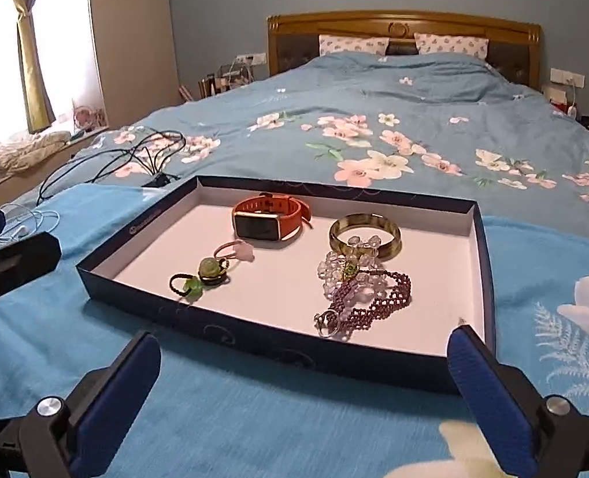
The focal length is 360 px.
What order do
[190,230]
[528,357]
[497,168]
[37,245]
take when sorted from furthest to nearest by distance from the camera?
[497,168] > [190,230] > [528,357] > [37,245]

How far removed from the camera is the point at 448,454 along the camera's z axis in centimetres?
13.9

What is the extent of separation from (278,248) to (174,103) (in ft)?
9.57

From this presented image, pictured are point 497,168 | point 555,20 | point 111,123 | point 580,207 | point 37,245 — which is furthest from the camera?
point 111,123

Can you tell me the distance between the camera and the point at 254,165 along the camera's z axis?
0.61m

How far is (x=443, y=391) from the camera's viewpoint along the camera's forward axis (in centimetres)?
16.7

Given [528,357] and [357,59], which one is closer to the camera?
[528,357]

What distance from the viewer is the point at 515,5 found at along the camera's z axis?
148.3 cm

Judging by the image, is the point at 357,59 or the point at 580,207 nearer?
the point at 580,207

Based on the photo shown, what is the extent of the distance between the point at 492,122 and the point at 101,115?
7.990ft

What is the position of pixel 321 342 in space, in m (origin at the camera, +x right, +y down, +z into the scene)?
(0.014, 0.053, 0.177)

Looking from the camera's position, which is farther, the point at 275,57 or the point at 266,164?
the point at 275,57

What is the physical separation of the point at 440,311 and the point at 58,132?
8.040 ft

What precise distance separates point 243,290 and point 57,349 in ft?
0.50

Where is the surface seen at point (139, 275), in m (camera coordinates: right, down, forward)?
(-0.134, 0.031, 0.286)

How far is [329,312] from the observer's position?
0.23 m

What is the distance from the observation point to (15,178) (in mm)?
1602

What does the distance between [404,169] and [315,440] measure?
51.5 cm

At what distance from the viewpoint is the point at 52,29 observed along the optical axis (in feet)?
5.78

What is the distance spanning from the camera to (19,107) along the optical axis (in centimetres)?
181.7

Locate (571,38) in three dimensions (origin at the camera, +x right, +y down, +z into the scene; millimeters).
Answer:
(1698, -1229, 1410)

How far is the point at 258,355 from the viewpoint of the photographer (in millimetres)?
206

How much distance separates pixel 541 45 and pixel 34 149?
3.19 metres
